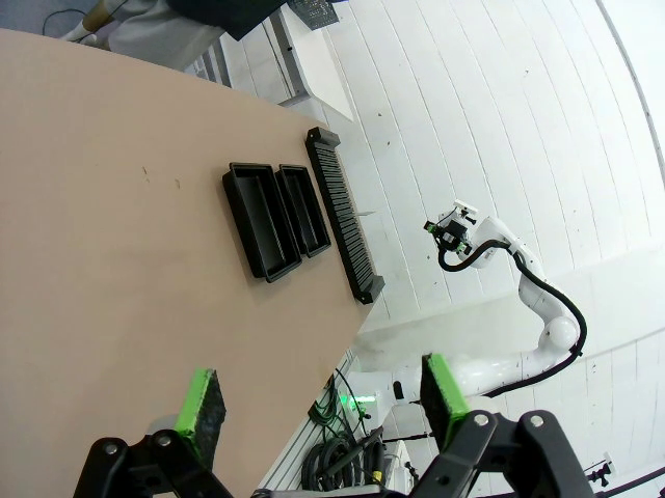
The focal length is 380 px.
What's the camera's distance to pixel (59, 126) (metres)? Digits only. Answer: 0.289
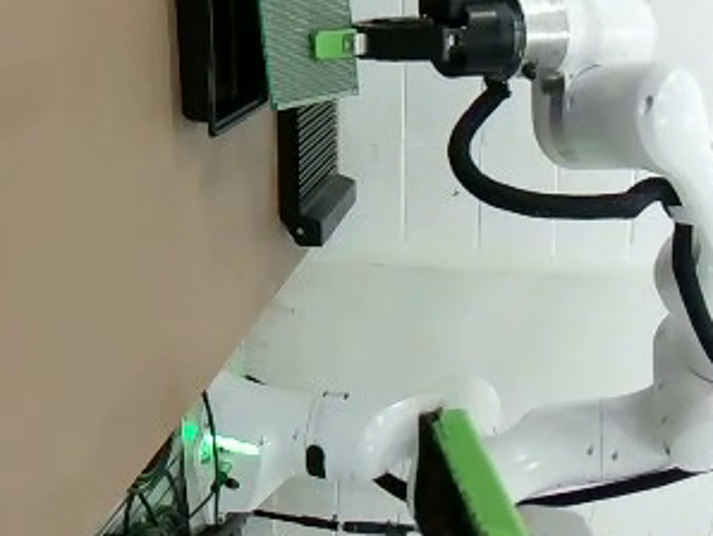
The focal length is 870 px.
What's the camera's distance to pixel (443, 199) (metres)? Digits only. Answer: 2.129
